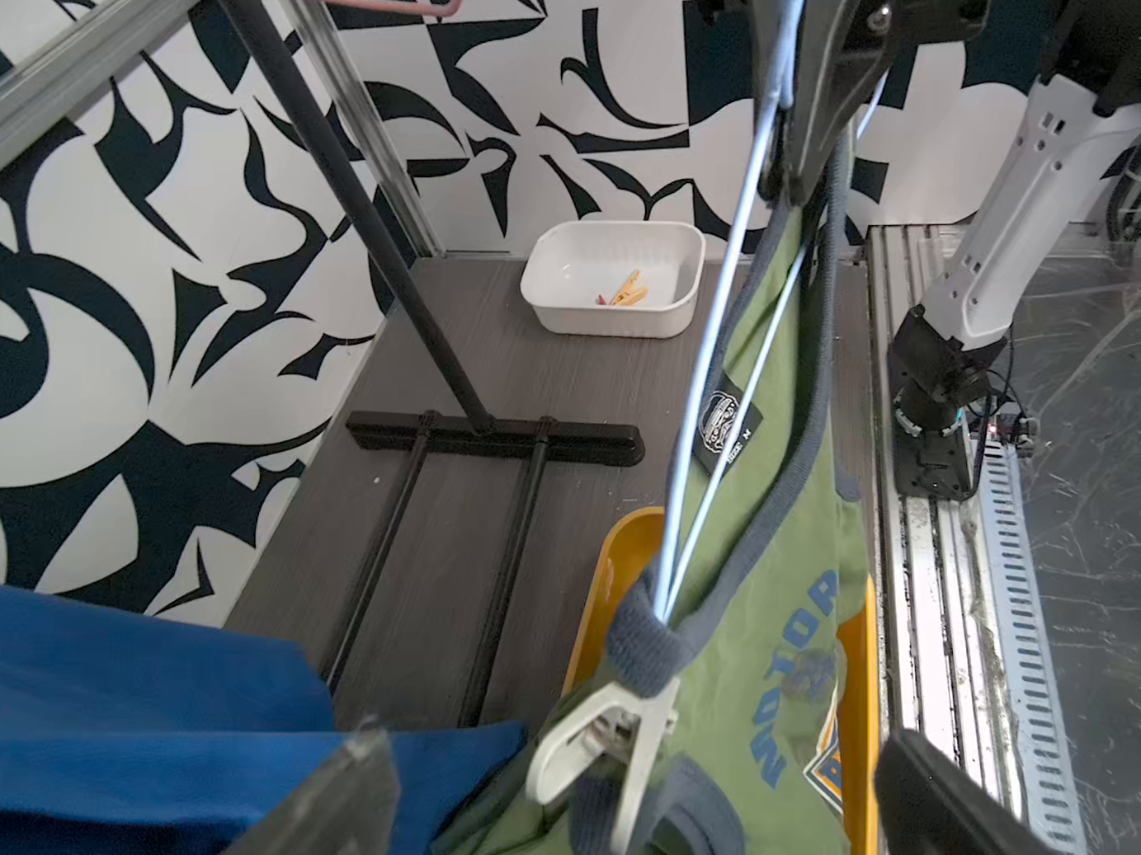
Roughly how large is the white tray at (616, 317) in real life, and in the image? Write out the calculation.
Actual size ≈ 25.2 cm
Edges: (523, 274), (701, 281)
Size in the image = √((701 - 523)² + (281 - 274)²) = 178 px
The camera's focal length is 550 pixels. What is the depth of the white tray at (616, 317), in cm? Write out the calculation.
Depth = focal length × actual size / size in the image = 550 × 25.2 / 178 = 77.9 cm
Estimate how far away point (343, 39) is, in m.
0.715
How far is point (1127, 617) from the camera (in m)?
0.499
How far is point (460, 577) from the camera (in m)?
0.616
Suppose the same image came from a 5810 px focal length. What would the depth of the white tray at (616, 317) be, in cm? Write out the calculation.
Depth = focal length × actual size / size in the image = 5810 × 25.2 / 178 = 822.5 cm
